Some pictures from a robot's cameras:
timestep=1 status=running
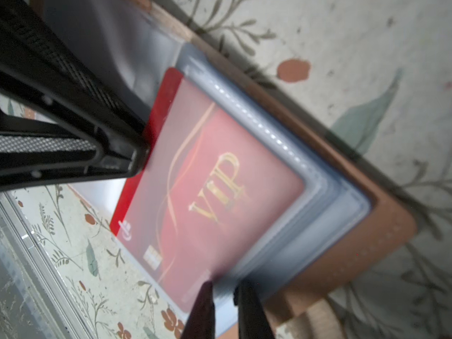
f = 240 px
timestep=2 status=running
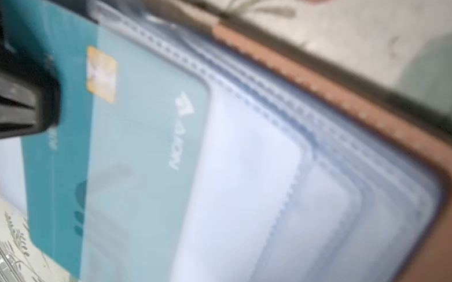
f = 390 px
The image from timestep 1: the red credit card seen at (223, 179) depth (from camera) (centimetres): 8.0
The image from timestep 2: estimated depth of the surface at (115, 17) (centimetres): 8.2
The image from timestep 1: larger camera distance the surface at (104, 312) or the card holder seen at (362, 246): surface at (104, 312)
